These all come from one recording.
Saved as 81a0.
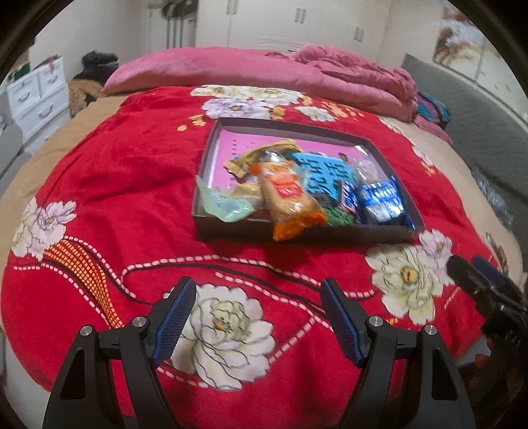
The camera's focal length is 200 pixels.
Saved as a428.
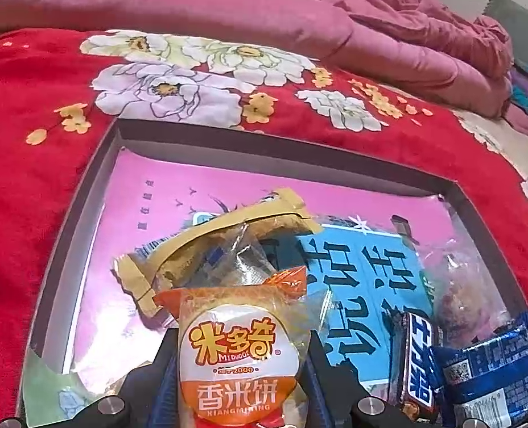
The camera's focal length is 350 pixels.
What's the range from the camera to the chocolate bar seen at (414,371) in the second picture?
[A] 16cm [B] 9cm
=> A
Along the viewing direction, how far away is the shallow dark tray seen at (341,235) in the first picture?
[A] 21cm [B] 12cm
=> A
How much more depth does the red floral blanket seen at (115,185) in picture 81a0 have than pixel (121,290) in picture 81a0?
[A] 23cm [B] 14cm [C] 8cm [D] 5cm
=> C
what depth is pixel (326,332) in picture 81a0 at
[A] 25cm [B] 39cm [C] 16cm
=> C
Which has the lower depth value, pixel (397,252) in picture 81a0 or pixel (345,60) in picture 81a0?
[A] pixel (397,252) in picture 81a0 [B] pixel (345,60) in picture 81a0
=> A
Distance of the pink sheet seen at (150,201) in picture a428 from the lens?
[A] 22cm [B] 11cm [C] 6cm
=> A
